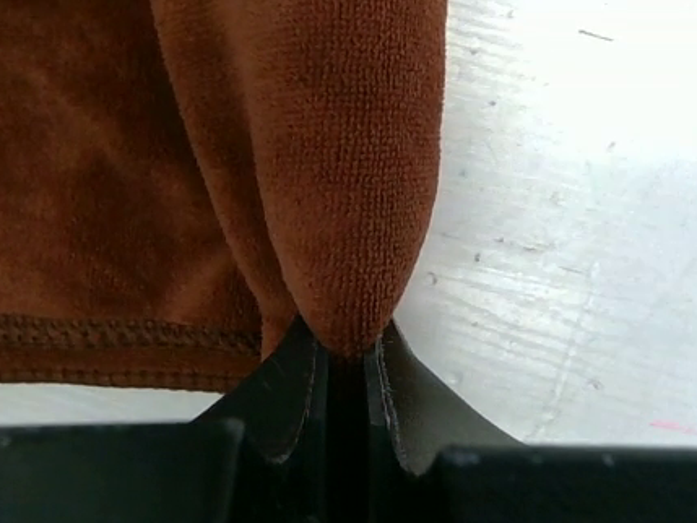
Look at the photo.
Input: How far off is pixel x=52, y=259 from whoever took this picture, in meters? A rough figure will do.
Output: 0.16
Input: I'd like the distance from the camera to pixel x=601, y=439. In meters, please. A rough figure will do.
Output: 0.19
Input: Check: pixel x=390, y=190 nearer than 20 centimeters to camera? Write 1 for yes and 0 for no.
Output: 1
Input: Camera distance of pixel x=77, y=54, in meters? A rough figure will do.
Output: 0.15
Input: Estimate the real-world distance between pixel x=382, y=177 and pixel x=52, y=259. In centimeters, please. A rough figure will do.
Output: 9
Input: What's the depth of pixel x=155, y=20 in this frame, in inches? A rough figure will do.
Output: 5
